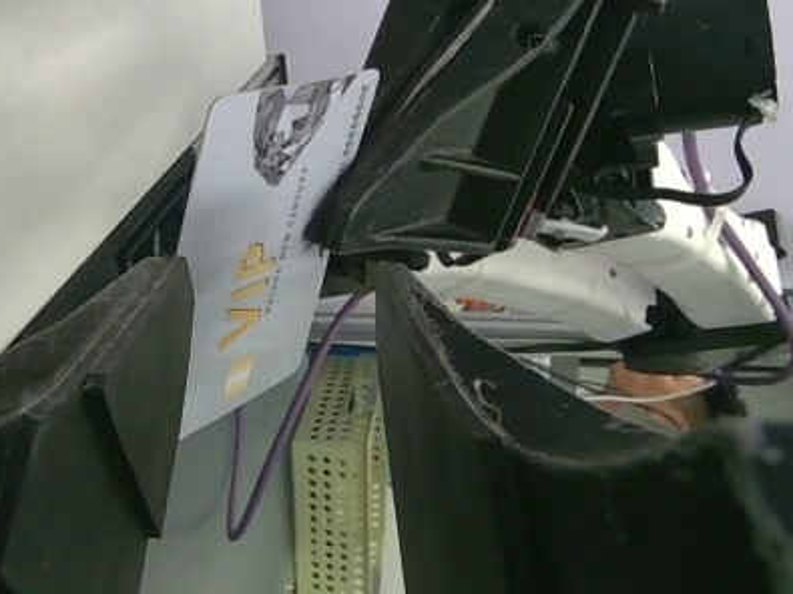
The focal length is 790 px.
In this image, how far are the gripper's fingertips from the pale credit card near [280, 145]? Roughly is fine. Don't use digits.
Twenty-four millimetres
